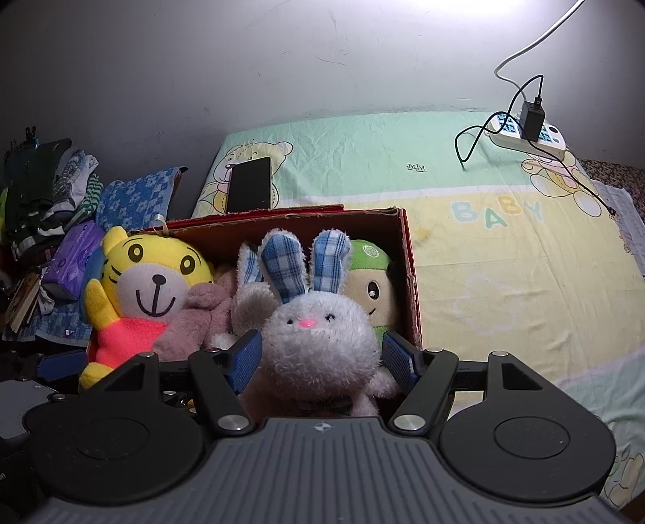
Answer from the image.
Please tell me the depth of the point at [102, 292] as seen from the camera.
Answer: 20.8 centimeters
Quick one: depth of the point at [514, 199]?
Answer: 39.6 centimeters
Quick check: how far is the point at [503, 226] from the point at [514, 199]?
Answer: 6.8 centimeters
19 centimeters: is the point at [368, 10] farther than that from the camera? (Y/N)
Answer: Y
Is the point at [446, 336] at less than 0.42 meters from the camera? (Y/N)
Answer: Y
